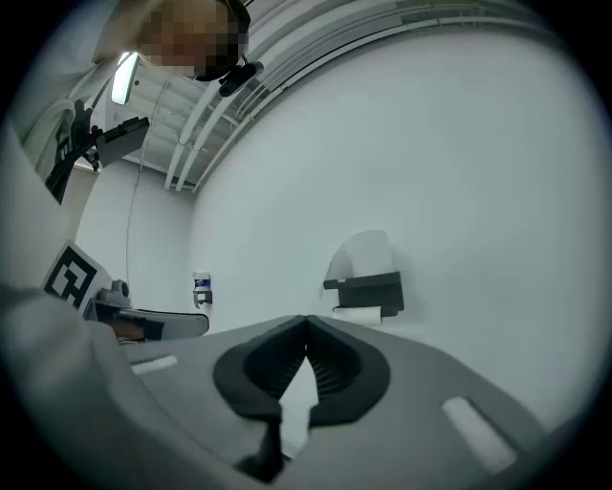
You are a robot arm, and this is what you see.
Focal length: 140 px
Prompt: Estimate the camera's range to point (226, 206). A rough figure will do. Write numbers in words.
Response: One thousand six millimetres

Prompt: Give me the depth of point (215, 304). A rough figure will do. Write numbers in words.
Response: Eight hundred thirty-three millimetres

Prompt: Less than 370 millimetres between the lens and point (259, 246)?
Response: No

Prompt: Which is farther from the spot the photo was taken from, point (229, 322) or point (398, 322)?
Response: Point (229, 322)

